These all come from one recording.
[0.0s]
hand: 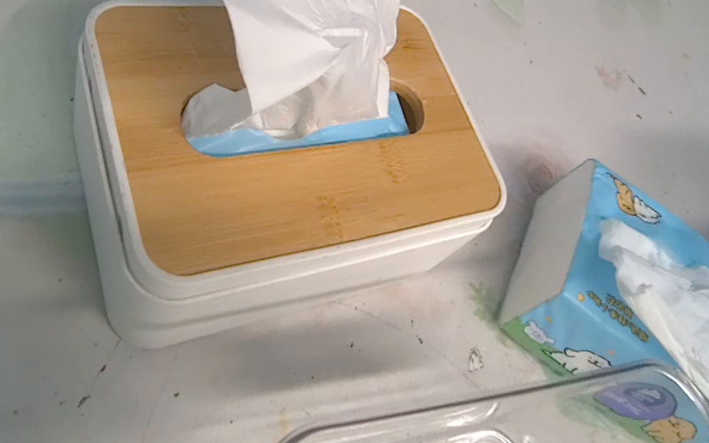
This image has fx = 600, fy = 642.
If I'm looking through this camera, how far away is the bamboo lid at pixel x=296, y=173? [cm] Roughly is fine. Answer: That's 24 cm.
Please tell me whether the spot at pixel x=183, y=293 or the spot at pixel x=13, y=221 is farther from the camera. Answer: The more distant is the spot at pixel x=13, y=221.
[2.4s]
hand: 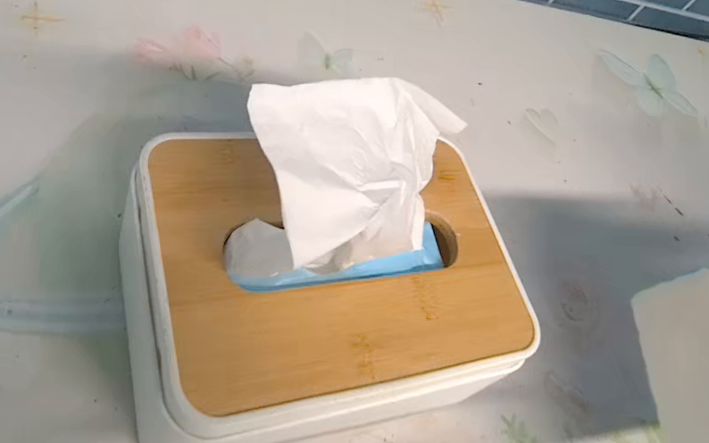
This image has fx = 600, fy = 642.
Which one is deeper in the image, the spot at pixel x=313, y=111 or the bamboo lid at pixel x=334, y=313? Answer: The bamboo lid at pixel x=334, y=313 sits farther back.
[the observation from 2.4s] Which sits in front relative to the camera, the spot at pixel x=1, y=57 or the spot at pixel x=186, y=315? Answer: The spot at pixel x=186, y=315 is nearer the lens.
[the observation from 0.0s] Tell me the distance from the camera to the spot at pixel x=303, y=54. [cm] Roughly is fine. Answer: I'd estimate 18 cm.
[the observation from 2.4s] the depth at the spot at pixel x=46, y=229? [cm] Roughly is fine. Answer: Depth: 29 cm.
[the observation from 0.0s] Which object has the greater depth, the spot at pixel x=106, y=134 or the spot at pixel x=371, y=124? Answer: That would be the spot at pixel x=371, y=124.
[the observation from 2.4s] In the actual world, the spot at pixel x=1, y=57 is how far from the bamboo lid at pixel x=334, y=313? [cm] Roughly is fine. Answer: About 24 cm apart.
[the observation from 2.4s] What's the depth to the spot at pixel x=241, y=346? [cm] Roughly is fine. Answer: Depth: 23 cm.
